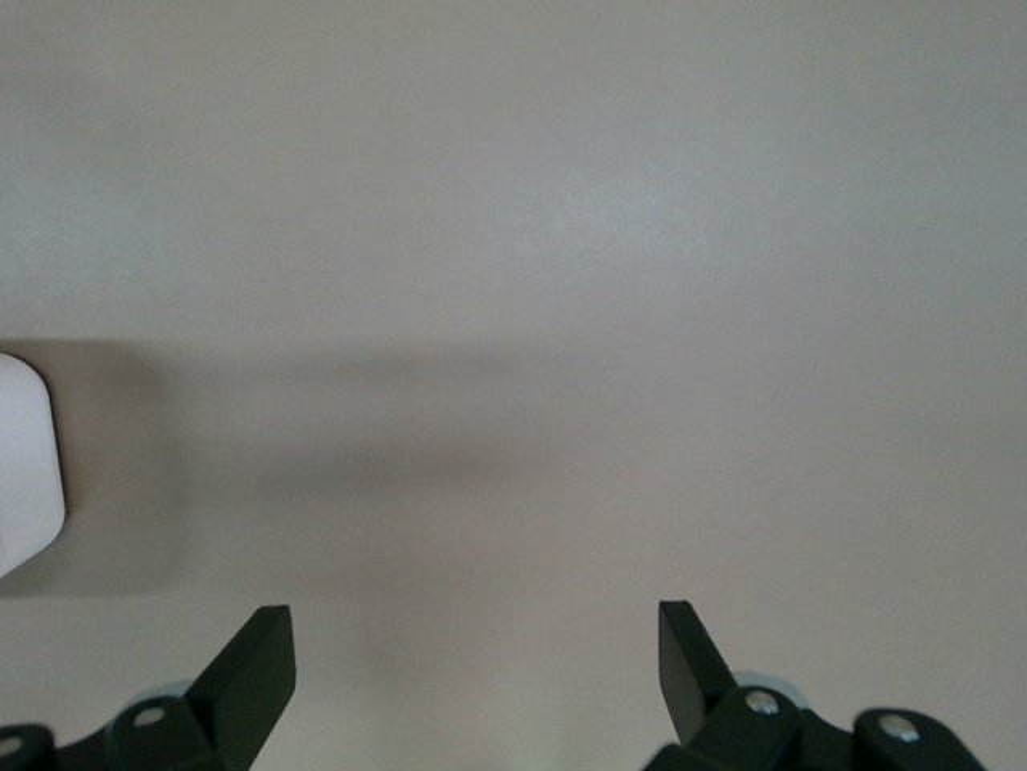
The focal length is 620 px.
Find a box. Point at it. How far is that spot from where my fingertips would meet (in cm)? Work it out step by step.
Where the fingertips would meet: pixel (476, 614), depth ≈ 16.4 cm
Box: pixel (26, 466), depth ≈ 52.5 cm
Ahead = object depth - fingertip depth = 52.5 - 16.4 = 36.1 cm
Right of the fingertips ≈ -40.8 cm
Down from the fingertips ≈ 0.7 cm
Straight-line distance = sqrt(ahead^2 + right^2 + down^2) = sqrt(36.1^2 + (-40.8)^2 + 0.7^2) = 54.5 cm
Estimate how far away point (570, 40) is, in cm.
51.8
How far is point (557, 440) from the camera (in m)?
0.583
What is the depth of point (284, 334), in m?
0.568
